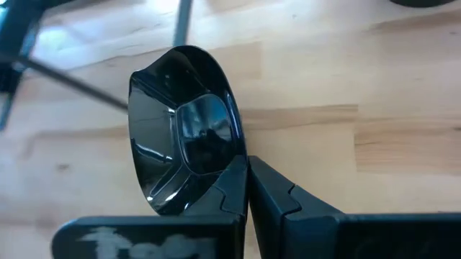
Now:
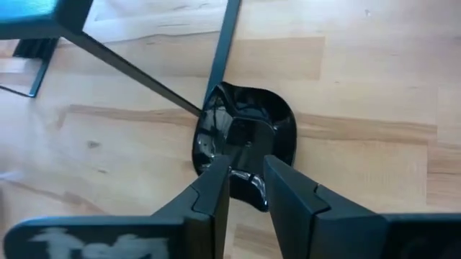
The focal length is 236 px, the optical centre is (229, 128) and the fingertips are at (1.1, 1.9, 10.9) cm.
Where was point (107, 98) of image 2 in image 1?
[73, 120]
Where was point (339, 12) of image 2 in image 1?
[271, 19]
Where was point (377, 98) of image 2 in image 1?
[309, 87]
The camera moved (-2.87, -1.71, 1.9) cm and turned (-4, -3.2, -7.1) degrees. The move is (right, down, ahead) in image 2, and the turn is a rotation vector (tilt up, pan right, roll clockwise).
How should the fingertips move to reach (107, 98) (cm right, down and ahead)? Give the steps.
Match in image 1: (73, 120)
Lens distortion: small, but the shift is too small to rely on once the turn is undone
Depth by eye ≈ 29.5 cm
Right of the camera ≈ -15.4 cm
Down from the camera ≈ -3.8 cm
Offset = (right, down, depth) - fingertips = (-15.4, -3.8, 29.5) - (1.1, 1.9, 10.9) = (-16.5, -5.7, 18.6) cm
Is that point where the fingertips would close? no
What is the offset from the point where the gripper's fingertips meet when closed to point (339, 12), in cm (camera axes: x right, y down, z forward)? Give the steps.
Match in image 1: (271, 19)
Lens distortion: small
With the camera's turn undone = (271, 19) rotated by (4, 3.2, 7.1) degrees = (301, 4)
Parallax in x = 301 - 339 = -38 px
Pixels from centre = 301 - 229 = 72 px
Depth = (focal length × move right - pixels from centre × move ahead) / parallax = (236 × (-2.87) - 72 × 1.9) / (-38) = (-677.32 - 136.8) / (-38) = -814.12 / (-38) = 21.4 cm
Right of the camera ≈ 10.1 cm
Down from the camera ≈ -10.7 cm
Offset = (right, down, depth) - fingertips = (10.1, -10.7, 21.4) - (1.1, 1.9, 10.9) = (9.0, -12.6, 10.5) cm
Is that point where the fingertips would close? no
